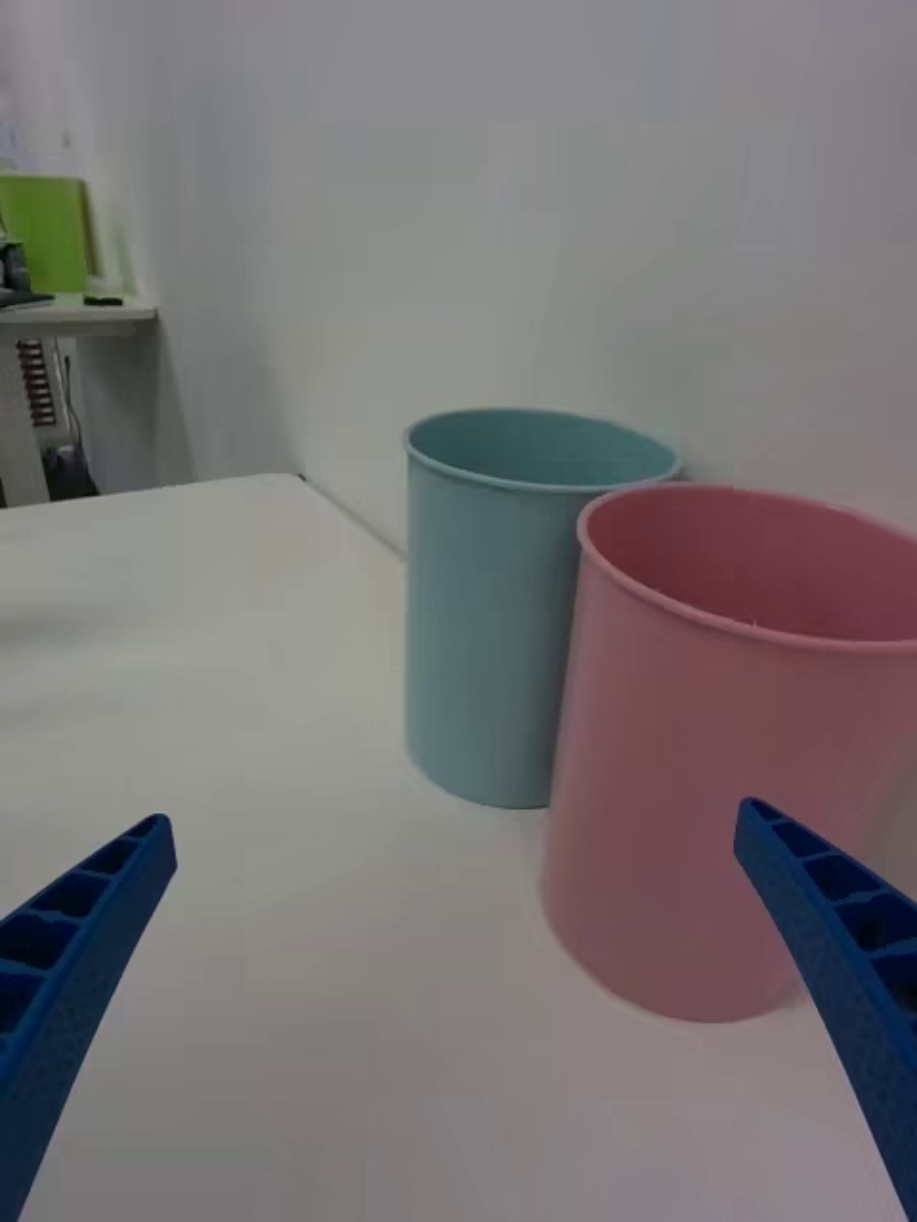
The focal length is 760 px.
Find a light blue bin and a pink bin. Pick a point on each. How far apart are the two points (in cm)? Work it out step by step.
Light blue bin: pixel (491, 520), depth ≈ 39.3 cm
Pink bin: pixel (696, 652), depth ≈ 27.6 cm
Difference across the image ≈ 9.3 cm
Depth difference = 39.3 - 27.6 = 11.7 cm
Distance = √(difference across the image² + depth difference²) = √(9.3² + 11.7²) = 14.9 cm
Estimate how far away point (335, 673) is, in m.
0.62
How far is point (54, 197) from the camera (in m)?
1.59
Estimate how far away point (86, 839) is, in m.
0.45
